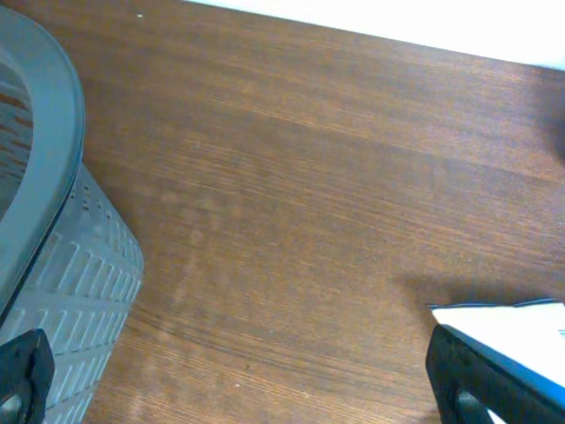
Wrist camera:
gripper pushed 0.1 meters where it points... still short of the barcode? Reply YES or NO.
YES
